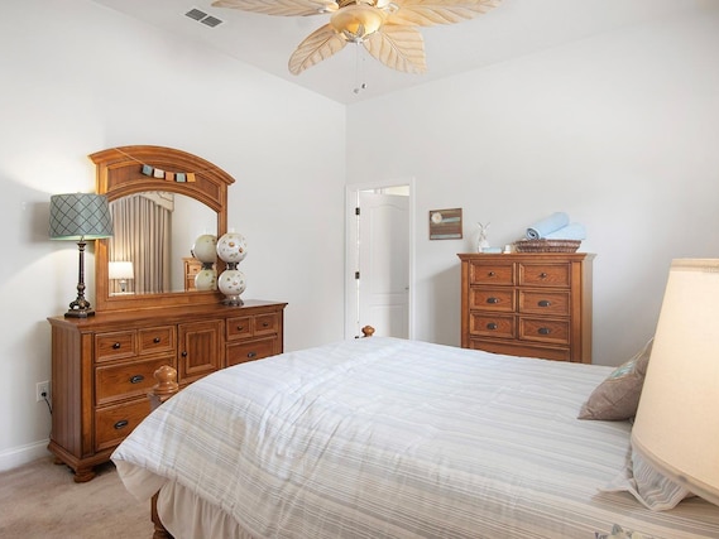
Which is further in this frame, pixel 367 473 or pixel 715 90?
pixel 715 90

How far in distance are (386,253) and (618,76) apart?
2735 mm

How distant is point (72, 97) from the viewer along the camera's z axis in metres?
2.84

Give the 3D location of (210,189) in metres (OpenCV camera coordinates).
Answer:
(-1.22, -0.65, 3.56)

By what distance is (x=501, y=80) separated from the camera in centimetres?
390

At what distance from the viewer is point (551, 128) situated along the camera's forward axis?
3650mm

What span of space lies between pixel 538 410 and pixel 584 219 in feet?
8.37

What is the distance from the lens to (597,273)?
11.3 ft

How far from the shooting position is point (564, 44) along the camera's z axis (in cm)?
357

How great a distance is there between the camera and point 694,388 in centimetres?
53

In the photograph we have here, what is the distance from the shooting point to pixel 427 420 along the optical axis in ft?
4.28

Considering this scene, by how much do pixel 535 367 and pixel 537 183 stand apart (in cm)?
221

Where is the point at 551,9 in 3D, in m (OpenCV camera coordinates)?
(1.33, -1.81, 3.08)

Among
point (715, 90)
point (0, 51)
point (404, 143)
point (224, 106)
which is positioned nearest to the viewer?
point (0, 51)

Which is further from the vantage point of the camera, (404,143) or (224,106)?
(404,143)

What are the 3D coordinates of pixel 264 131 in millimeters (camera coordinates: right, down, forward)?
(-901, -1305, 4131)

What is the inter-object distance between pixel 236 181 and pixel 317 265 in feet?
4.14

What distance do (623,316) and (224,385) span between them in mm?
3004

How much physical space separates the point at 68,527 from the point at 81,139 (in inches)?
90.7

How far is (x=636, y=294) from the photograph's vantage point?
3.27 meters

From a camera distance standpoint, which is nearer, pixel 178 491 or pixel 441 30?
pixel 178 491

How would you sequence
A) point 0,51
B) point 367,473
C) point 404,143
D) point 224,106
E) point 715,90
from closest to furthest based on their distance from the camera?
1. point 367,473
2. point 0,51
3. point 715,90
4. point 224,106
5. point 404,143

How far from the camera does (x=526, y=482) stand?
98 centimetres
